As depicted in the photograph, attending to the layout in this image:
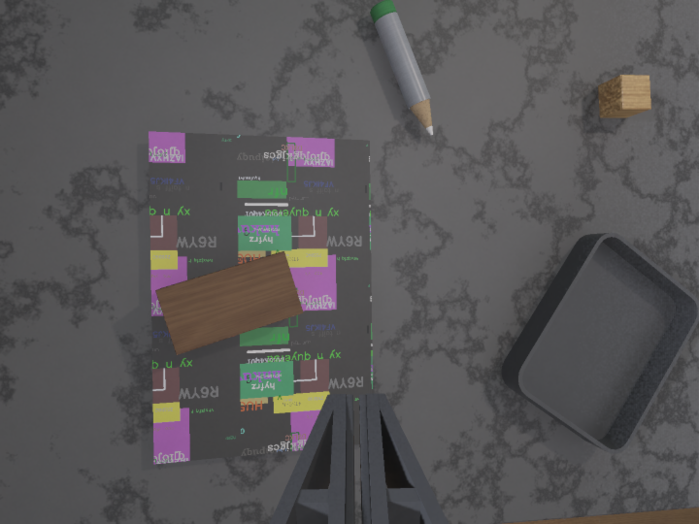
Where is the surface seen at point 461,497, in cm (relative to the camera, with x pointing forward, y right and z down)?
(34.0, 7.6, 15.9)

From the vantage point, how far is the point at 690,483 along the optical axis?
38.0cm

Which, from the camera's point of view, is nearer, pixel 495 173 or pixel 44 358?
pixel 44 358

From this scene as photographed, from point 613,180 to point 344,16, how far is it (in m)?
0.222

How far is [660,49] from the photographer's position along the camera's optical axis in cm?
37.3

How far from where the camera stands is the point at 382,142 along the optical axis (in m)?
0.326

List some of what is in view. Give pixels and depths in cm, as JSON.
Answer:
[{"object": "book", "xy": [245, 220], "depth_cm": 29.8}, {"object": "marker", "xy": [402, 61], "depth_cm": 31.4}, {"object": "block", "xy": [229, 302], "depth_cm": 27.1}, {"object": "tray", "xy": [602, 341], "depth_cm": 36.0}]

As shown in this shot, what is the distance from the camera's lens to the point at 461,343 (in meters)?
0.339

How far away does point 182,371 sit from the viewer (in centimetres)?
29.0

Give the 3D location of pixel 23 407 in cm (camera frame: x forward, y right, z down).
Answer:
(28.2, -18.3, 8.1)

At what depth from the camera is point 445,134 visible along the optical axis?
336mm

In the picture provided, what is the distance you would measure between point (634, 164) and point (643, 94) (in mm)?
51

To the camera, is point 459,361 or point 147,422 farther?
point 459,361

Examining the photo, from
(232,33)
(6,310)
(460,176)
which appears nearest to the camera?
(6,310)

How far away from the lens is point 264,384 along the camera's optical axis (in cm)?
30.1

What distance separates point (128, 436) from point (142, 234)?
0.118 metres

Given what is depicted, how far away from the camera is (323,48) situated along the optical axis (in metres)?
0.318

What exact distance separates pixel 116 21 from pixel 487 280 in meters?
0.281
